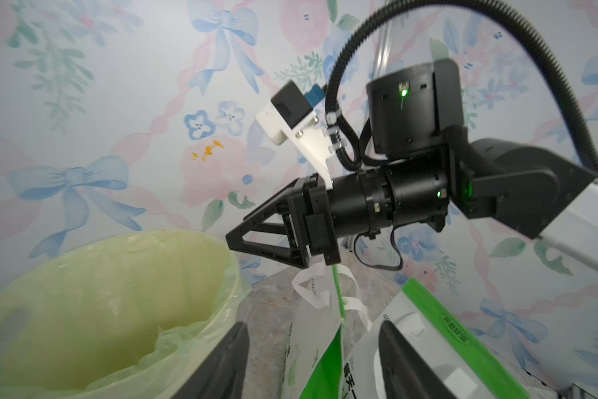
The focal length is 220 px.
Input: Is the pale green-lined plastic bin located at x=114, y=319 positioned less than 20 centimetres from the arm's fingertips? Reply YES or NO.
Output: NO
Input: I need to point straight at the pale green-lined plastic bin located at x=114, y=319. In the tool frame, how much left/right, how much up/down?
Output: left 32.6 centimetres, down 23.3 centimetres
